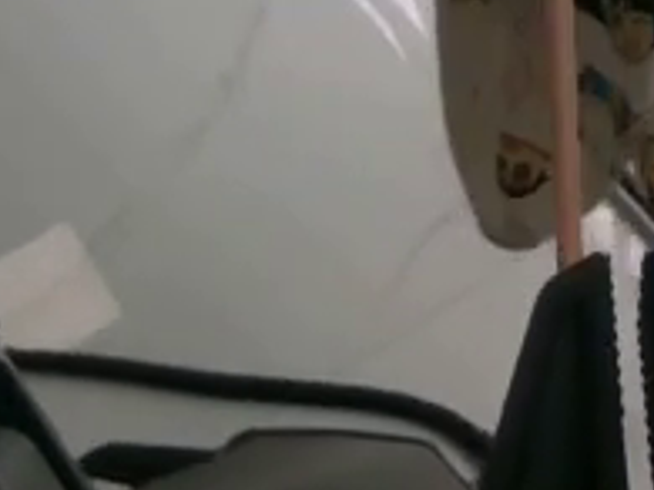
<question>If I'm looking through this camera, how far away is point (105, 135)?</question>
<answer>Estimated at 132.3 centimeters.</answer>
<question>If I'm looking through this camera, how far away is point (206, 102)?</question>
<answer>Estimated at 132.3 centimeters.</answer>
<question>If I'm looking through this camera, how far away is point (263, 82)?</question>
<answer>Estimated at 132.8 centimeters.</answer>
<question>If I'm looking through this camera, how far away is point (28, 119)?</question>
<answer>Estimated at 135.5 centimeters.</answer>
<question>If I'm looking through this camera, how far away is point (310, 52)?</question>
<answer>Estimated at 134.7 centimeters.</answer>
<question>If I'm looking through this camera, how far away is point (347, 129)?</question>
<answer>Estimated at 127.7 centimeters.</answer>
